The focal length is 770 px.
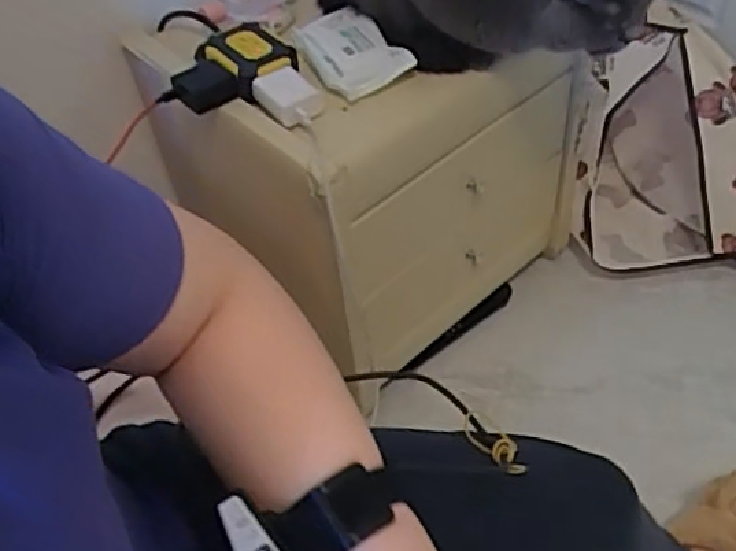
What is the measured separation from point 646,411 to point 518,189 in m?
0.383

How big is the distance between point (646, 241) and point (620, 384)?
0.299 metres

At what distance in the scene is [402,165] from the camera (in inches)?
35.24

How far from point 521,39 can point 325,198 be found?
0.268m

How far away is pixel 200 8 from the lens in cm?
97.8

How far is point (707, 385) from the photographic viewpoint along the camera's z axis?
45.97 inches

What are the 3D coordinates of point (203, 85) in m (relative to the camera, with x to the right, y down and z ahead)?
(-0.189, -0.219, 0.887)

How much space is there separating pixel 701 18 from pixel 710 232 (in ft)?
1.415

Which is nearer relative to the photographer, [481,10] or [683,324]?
[481,10]

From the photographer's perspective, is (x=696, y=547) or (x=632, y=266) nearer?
(x=696, y=547)

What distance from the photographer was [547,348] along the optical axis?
4.143 ft

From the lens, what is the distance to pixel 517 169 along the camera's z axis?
3.589ft

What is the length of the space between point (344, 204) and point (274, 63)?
183 millimetres

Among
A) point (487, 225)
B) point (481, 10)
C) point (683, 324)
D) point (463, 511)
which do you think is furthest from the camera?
point (683, 324)

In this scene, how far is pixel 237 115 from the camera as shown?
85.7cm

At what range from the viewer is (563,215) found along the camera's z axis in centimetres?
126.8

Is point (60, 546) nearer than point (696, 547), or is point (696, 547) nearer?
point (60, 546)

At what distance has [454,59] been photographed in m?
0.892

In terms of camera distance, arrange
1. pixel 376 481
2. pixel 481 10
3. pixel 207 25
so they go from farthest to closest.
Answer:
pixel 207 25, pixel 481 10, pixel 376 481

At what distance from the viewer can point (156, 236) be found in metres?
0.368

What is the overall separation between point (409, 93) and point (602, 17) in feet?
0.743

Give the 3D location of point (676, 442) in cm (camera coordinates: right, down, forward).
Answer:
(44.9, 24.2, 112.2)

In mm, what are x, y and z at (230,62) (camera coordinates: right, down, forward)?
(-156, -243, 876)
